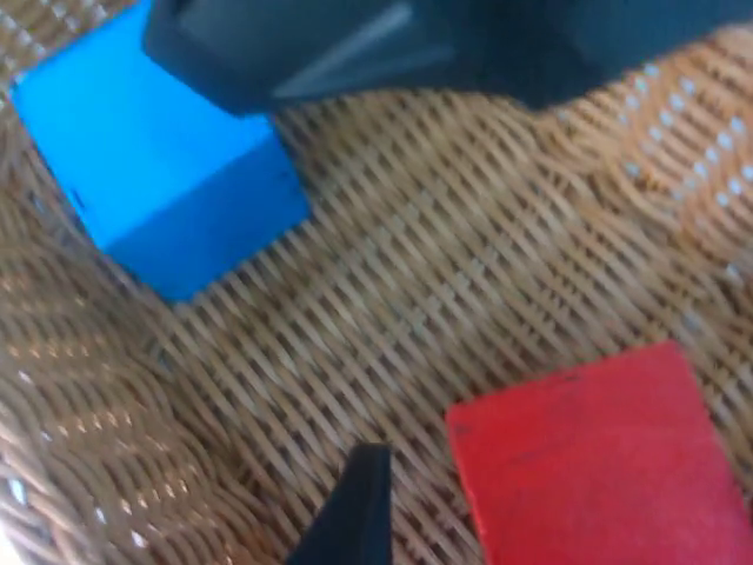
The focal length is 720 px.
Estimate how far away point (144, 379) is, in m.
0.207
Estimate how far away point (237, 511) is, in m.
0.193
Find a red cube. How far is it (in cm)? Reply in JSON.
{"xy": [593, 464], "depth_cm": 14.0}
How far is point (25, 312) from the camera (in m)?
0.194
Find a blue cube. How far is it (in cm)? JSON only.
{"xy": [154, 194], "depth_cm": 17.0}
